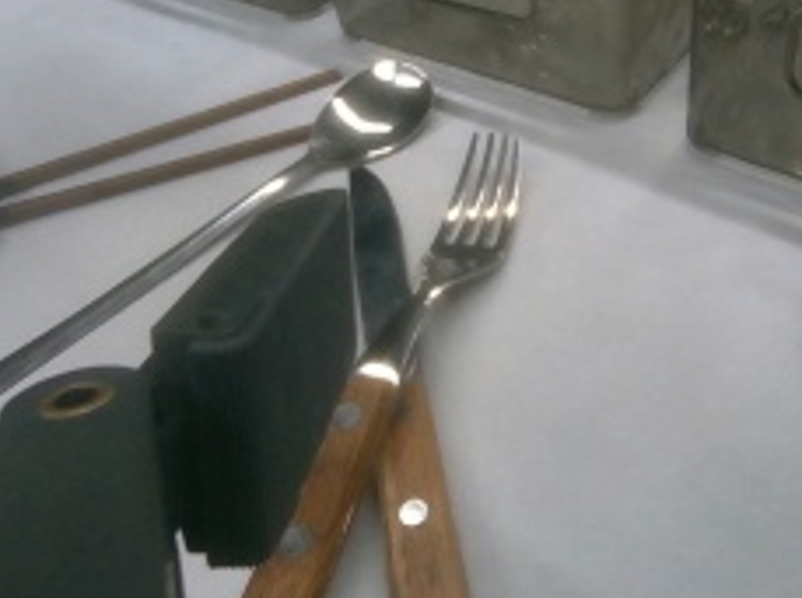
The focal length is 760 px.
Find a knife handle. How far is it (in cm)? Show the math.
Location: (425, 564)
Endpoints: (380, 505), (446, 492)
Size in the image = sqrt((446 - 380)**2 + (505 - 492)**2) = 67 px
True size ~ 1.3 cm
Depth = focal length * true size / size in the image = 760 * 1.3 / 67 = 14.7 cm
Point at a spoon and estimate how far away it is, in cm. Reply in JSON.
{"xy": [372, 117], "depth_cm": 28.1}
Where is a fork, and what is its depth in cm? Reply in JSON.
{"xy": [467, 253], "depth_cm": 22.6}
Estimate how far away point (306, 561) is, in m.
0.146
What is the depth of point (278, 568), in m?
0.145
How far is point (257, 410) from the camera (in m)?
0.066
